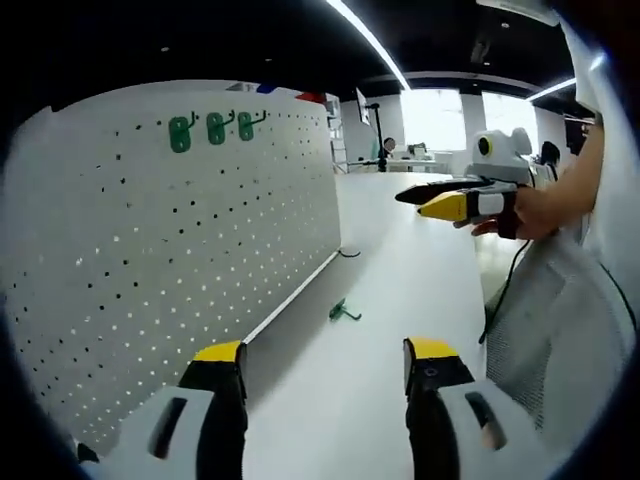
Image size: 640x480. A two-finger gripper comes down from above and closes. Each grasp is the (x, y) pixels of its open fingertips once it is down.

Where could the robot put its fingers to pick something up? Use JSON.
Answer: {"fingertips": [[330, 306], [358, 322]]}

